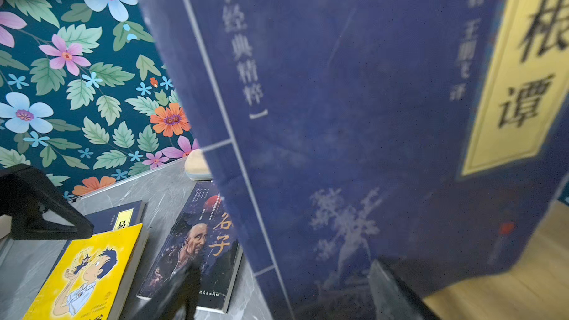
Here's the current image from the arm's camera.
How far should I advance the hand so its fingertips are level with the yellow label at x=524, y=94? No need to be exact.
Estimated 13 mm.
What's the remaining forward stroke to the navy book at x=202, y=240? No need to be exact.
About 203 mm, forward only.
vertical distance from gripper axis to the yellow label at x=524, y=94 (tool frame)? No need to be exact.
70 mm up relative to the gripper axis.
Find the offset of the yellow book at x=74, y=310 from the fingertip point, expressed in the gripper frame. No need to be exact.
297 mm left, 244 mm down and 116 mm forward in the hand's frame.
